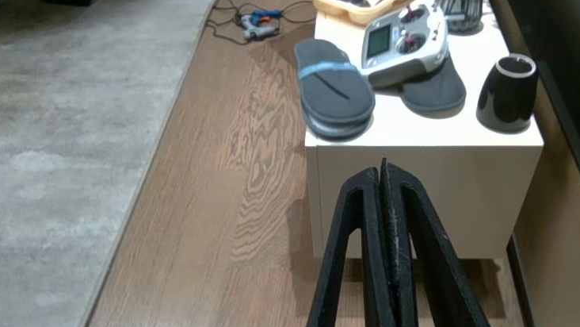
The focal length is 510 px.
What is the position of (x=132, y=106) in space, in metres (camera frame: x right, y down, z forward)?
(-0.467, -0.167, 1.580)

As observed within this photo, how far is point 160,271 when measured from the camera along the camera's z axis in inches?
44.61

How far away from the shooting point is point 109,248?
1.191 m

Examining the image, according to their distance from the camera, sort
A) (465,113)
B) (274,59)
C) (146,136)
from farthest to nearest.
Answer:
(274,59), (146,136), (465,113)

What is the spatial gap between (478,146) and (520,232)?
0.328m

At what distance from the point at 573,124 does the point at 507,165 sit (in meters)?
0.126

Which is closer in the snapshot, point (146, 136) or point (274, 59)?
point (146, 136)

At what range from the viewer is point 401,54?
85.5 centimetres

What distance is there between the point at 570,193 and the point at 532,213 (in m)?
0.171

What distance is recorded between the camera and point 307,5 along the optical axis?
2.004m

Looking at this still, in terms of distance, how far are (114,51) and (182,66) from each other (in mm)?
265

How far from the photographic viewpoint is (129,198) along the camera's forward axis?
4.279 feet

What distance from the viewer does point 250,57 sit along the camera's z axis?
1748 mm

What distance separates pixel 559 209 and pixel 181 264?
0.779 m

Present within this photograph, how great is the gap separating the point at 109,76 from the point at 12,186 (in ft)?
1.646

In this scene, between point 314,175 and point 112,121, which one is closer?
point 314,175

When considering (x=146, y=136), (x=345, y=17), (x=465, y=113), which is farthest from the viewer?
(x=146, y=136)

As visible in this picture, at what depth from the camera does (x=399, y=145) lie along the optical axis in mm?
796

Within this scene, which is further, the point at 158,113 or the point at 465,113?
the point at 158,113

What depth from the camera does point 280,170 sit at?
1.343 metres

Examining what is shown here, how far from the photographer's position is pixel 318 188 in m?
0.865

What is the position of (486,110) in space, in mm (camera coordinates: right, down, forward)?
(313, -86, 805)

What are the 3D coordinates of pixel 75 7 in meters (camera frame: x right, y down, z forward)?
(-0.815, -0.590, 2.064)
